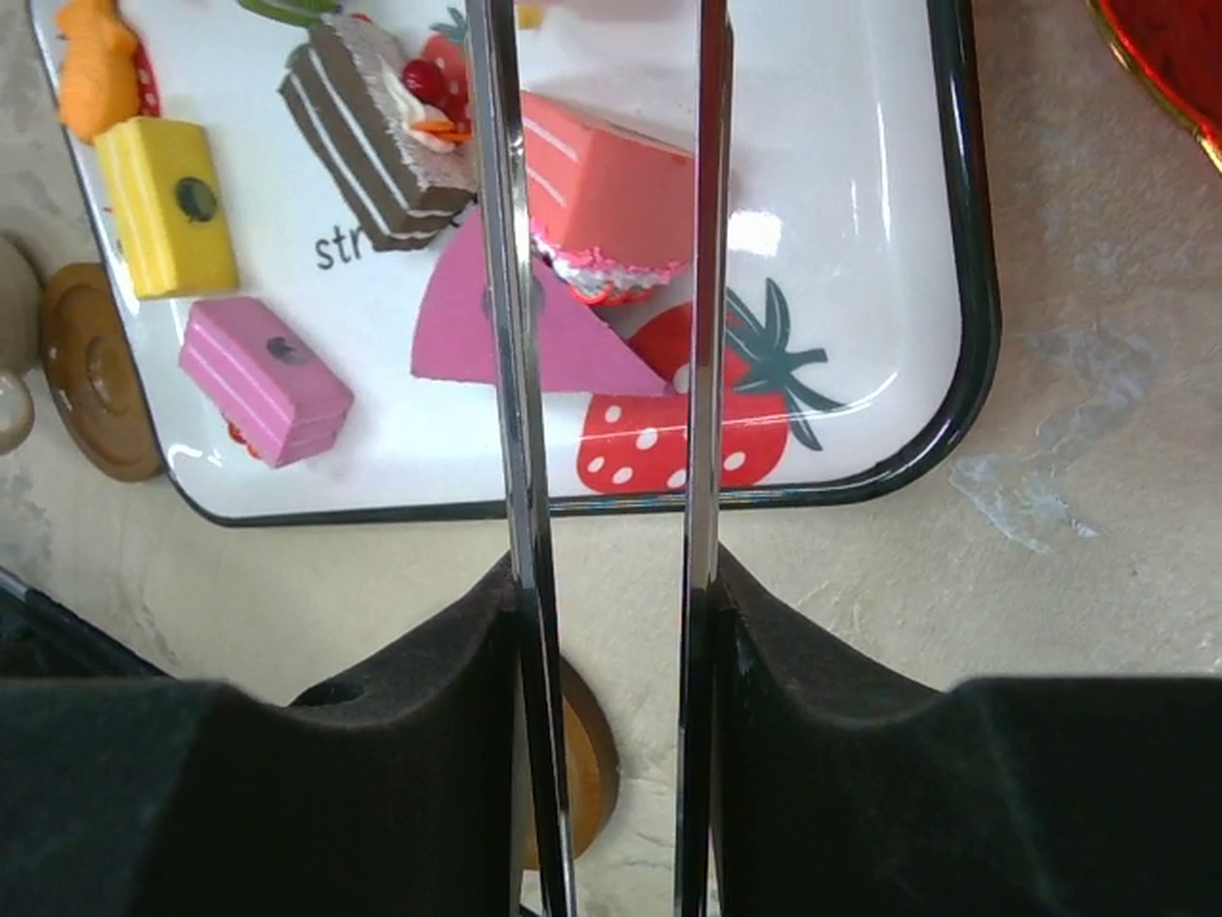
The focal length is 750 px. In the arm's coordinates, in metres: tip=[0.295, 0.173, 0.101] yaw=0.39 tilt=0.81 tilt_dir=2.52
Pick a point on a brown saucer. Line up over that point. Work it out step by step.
Brown saucer: at (86, 358)
Spot straight below the gripper: (749, 468)
Error right in the picture ~ -0.355 m
Error up in the picture ~ 0.018 m
Picture right, in the arm's axes = (cos(yaw), sin(yaw)) = (cos(0.39), sin(0.39)) = (0.925, 0.380)
Picture up, in the arm's axes = (-sin(yaw), cos(yaw)) = (-0.380, 0.925)
Move = error right * picture right + error up * picture up = -0.355 * (0.925, 0.380) + 0.018 * (-0.380, 0.925) = (-0.335, -0.118) m
Goal = tip + move = (0.295, 0.173) + (-0.335, -0.118) = (-0.040, 0.055) m
Distance to move = sqrt((-0.335)**2 + (-0.118)**2) = 0.355 m
Already lined up (within 0.02 m)? 0.355 >= 0.02, so no
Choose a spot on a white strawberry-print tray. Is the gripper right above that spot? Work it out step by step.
White strawberry-print tray: at (863, 300)
Spot straight below the gripper: (749, 468)
Error right in the picture ~ 0.027 m
Error up in the picture ~ 0.047 m
Picture right, in the arm's axes = (cos(yaw), sin(yaw)) = (cos(0.39), sin(0.39)) = (0.925, 0.380)
Picture up, in the arm's axes = (-sin(yaw), cos(yaw)) = (-0.380, 0.925)
Move = error right * picture right + error up * picture up = 0.027 * (0.925, 0.380) + 0.047 * (-0.380, 0.925) = (0.007, 0.054) m
Goal = tip + move = (0.295, 0.173) + (0.007, 0.054) = (0.302, 0.227) m
Distance to move = sqrt(0.007**2 + 0.054**2) = 0.054 m
Lined up (within 0.02 m)? 0.054 >= 0.02, so no
